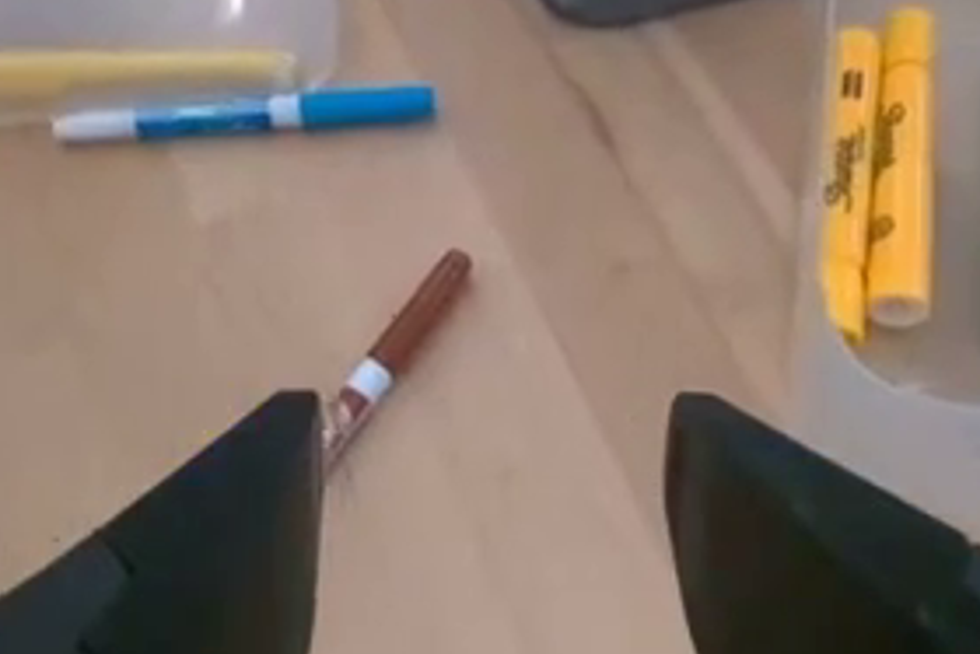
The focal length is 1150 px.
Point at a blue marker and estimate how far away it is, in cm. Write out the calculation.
Position in the image: (250, 110)
Edge pixels: (53, 127), (434, 102)
Span in the image = sqrt((434 - 53)^2 + (127 - 102)^2) = 382 px
True span ≈ 13.6 cm
Distance = focal length * true span / span in the image = 1150 * 13.6 / 382 = 40.9 cm
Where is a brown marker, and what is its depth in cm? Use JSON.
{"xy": [397, 330], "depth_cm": 35.2}
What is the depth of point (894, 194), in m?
0.349
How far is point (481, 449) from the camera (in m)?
0.337
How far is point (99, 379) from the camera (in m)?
0.359
